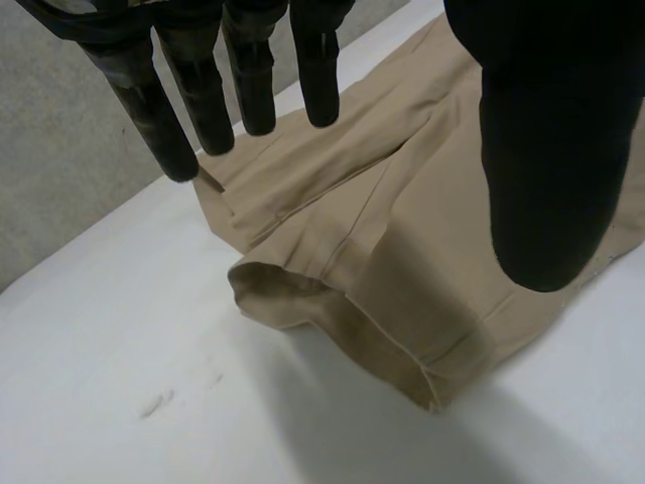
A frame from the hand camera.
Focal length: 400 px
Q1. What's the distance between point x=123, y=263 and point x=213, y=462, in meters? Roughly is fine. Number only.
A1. 0.35

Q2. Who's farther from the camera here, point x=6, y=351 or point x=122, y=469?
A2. point x=6, y=351

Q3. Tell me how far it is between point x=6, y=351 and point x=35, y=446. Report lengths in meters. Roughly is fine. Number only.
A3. 0.24

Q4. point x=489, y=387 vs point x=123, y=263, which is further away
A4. point x=123, y=263

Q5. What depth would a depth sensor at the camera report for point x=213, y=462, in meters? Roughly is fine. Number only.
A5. 0.21

